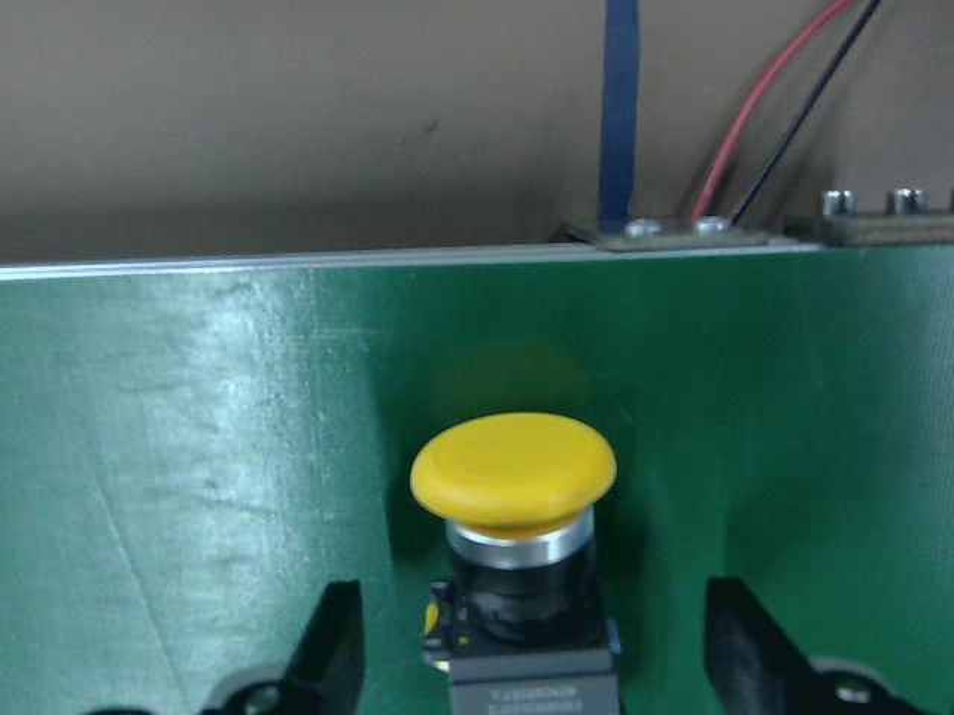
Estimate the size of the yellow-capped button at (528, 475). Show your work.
Actual size ≈ 4.1 cm
Edge pixels: (412, 475), (614, 475)
Size in pixels = 614 - 412 = 202 px
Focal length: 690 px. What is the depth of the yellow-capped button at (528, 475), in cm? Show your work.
Depth = focal length * actual size / size in pixels = 690 * 4.1 / 202 = 14.0 cm
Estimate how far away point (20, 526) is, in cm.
16.3
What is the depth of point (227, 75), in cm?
20.3
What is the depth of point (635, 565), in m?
0.161
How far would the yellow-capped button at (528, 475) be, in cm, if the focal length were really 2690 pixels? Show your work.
Depth = focal length * actual size / size in pixels = 2690 * 4.1 / 202 = 54.6 cm
